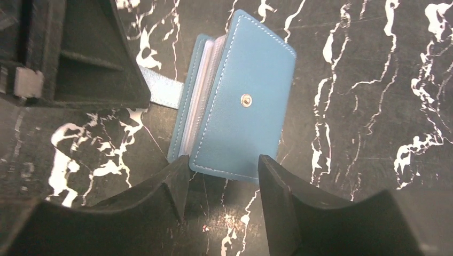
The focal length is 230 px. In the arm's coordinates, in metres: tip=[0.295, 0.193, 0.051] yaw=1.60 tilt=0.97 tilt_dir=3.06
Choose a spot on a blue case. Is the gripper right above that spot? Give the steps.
Blue case: pixel (240, 130)
Going straight down, the gripper lands at: (224, 159)
Offset right in the picture ~ 0.010 m
Offset up in the picture ~ 0.019 m
Picture right, in the arm's axes = (cos(yaw), sin(yaw)) = (cos(1.60), sin(1.60)) = (-0.029, 1.000)
Picture up, in the arm's axes = (-sin(yaw), cos(yaw)) = (-1.000, -0.029)
Move = offset right * picture right + offset up * picture up = 0.010 * (-0.029, 1.000) + 0.019 * (-1.000, -0.029) = (-0.019, 0.009) m
Target = tip + move = (0.295, 0.193) + (-0.019, 0.009) = (0.276, 0.202) m
Distance to move = sqrt((-0.019)**2 + 0.009**2) = 0.021 m
Lined up (within 0.02 m)? 0.021 >= 0.02, so no
